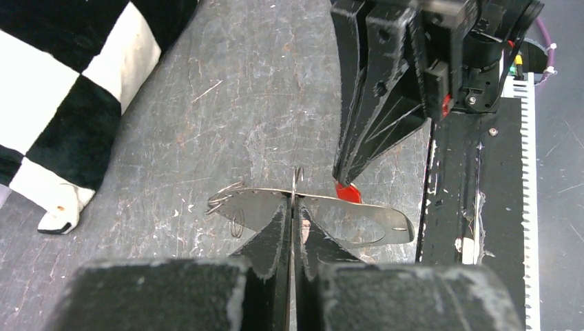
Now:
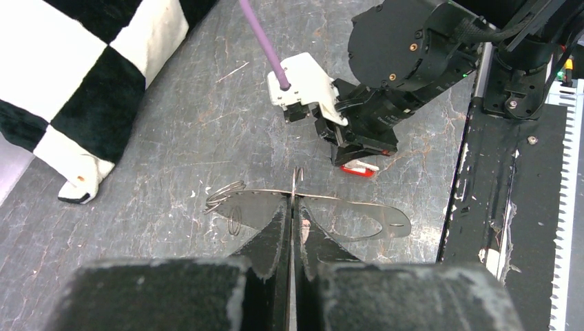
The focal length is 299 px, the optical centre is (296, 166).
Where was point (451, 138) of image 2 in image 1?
[419, 136]
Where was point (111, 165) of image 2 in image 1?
[92, 192]
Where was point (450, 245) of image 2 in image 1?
[427, 238]
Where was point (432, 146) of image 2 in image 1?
[402, 145]
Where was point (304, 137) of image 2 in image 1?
[281, 148]
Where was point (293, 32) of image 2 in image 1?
[263, 48]
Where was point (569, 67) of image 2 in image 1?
[519, 62]
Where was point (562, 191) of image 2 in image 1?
[524, 176]
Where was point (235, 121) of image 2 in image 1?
[213, 138]
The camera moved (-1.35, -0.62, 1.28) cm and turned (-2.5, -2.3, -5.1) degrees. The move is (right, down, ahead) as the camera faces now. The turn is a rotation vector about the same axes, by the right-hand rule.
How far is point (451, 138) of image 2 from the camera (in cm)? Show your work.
In image 1: (419, 136)
Lens distortion: small
Corrected for the turn = (419, 136) rotated by (2.5, 2.3, 5.1) degrees = (437, 134)
Parallax in x = 437 - 451 = -14 px
Pixels from centre = 437 - 296 = 141 px
Depth = (focal length * move right - pixels from centre * move ahead) / parallax = (299 * (-1.35) - 141 * 1.28) / (-14) = (-403.65 - 180.48) / (-14) = -584.13 / (-14) = 41.7 cm
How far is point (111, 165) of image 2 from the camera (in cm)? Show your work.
In image 1: (92, 192)
Lens distortion: small
Corrected for the turn = (92, 192) rotated by (2.5, 2.3, 5.1) degrees = (109, 161)
Parallax in y = 161 - 165 = -4 px, too small to triangulate
Depth ≈ 49.3 cm
